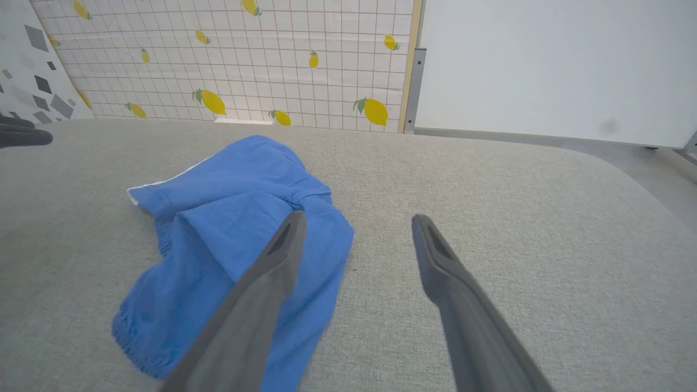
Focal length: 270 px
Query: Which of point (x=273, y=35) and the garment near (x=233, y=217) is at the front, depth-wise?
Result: garment near (x=233, y=217)
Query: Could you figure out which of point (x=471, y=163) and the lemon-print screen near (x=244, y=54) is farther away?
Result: lemon-print screen near (x=244, y=54)
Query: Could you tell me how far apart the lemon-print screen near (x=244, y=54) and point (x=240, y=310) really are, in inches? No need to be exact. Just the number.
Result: 38
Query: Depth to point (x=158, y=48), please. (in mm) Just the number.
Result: 856
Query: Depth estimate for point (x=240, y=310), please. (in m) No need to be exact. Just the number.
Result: 0.06
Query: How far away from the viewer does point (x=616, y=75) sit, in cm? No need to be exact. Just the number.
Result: 90
